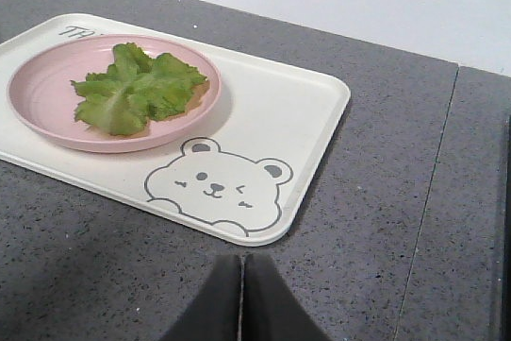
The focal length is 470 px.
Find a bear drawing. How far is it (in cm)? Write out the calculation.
Location: (228, 191)
Edges: (162, 167), (277, 202)
Span in pixels = sqrt((277 - 162)^2 + (202 - 167)^2) = 120 px
True span: about 10.3 cm
Depth = focal length * true span / span in pixels = 470 * 10.3 / 120 = 40.3 cm
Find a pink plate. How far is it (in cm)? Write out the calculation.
Location: (43, 97)
Edges: (8, 93), (219, 93)
Span in pixels = 219 - 8 = 211 px
True span: about 19.2 cm
Depth = focal length * true span / span in pixels = 470 * 19.2 / 211 = 42.8 cm
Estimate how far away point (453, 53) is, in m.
0.60
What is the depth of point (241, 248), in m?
0.34
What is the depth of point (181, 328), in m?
0.08
